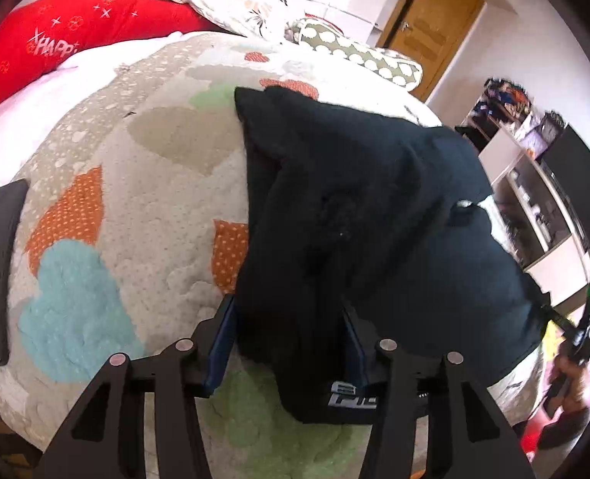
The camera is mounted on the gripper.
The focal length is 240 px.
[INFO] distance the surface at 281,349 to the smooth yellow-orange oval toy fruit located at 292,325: not in this picture
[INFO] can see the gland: no
